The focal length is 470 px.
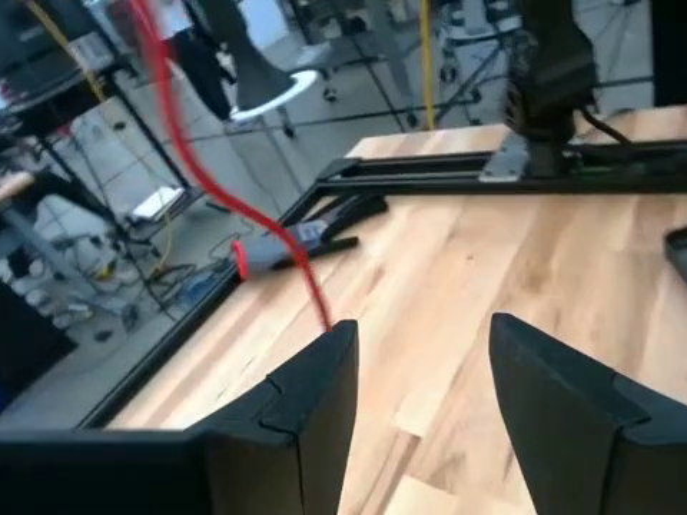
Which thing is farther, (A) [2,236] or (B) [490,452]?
(A) [2,236]

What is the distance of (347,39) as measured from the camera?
3.477m

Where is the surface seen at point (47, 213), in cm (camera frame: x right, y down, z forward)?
(-185.6, -27.5, 306.4)

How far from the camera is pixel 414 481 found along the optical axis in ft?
1.100

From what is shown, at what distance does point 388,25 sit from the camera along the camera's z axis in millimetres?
2684

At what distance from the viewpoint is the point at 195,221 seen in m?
3.094

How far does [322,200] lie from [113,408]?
1.315ft

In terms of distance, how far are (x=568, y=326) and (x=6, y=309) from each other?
2525mm

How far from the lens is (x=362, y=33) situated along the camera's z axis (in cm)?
342.9

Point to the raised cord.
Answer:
(183, 145)

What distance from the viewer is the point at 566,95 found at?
44.2 cm

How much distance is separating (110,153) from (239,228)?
4.485 ft

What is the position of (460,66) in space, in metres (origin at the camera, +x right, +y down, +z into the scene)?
(0.751, -1.226, 2.925)

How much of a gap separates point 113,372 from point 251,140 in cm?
225.6

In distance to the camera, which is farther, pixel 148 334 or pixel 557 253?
pixel 148 334

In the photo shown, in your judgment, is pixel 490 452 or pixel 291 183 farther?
pixel 291 183

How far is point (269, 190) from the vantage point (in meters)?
2.910

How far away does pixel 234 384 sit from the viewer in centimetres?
50.4
